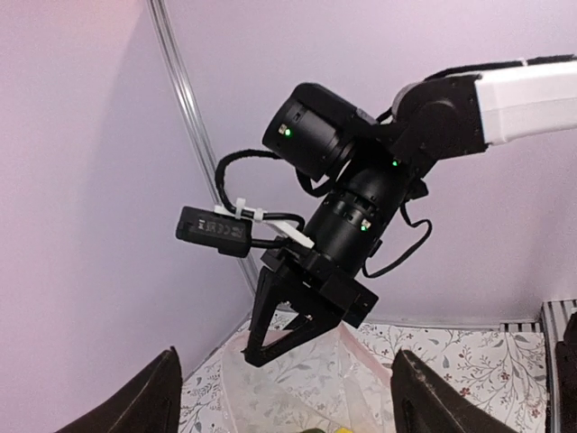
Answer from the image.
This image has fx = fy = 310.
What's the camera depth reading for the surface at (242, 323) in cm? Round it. 80 centimetres
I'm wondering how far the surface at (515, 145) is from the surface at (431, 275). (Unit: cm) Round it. 31 centimetres
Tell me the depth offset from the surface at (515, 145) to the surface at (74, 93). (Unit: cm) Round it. 8 centimetres
